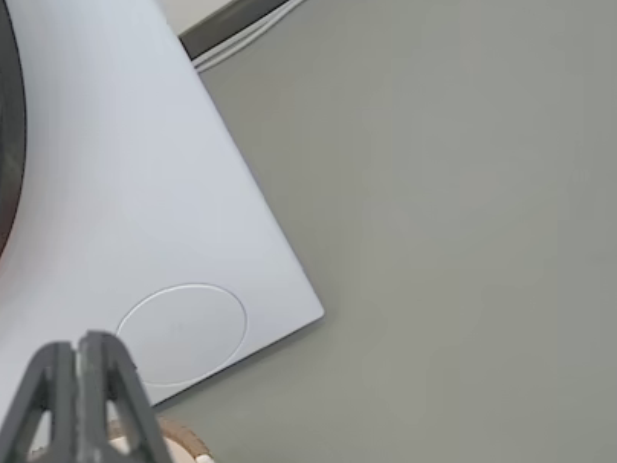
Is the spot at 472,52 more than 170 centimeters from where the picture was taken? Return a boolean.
False

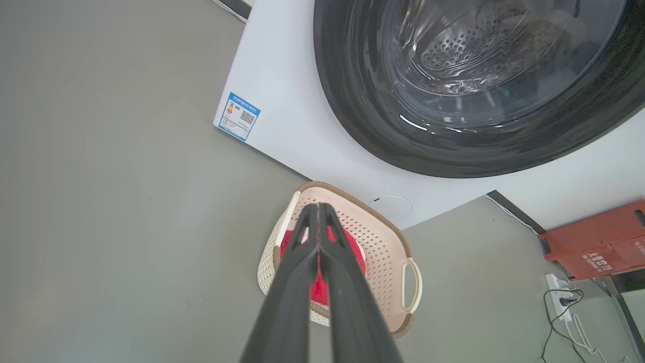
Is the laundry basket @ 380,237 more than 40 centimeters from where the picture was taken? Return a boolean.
True

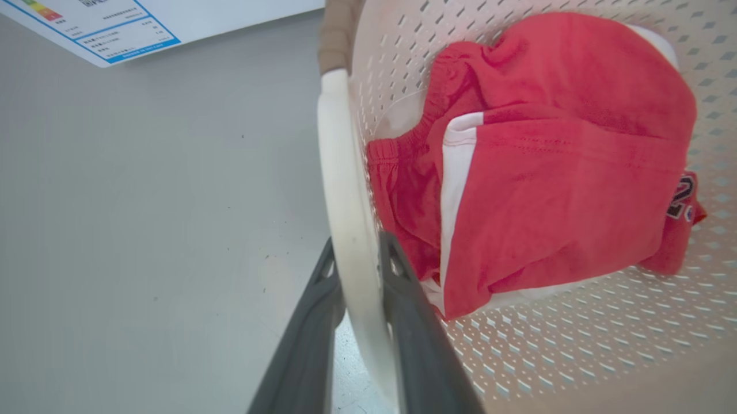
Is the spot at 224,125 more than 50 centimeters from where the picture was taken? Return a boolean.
False

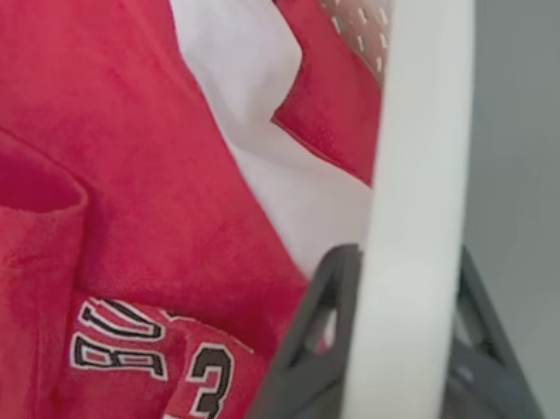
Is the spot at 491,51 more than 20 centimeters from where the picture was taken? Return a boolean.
True

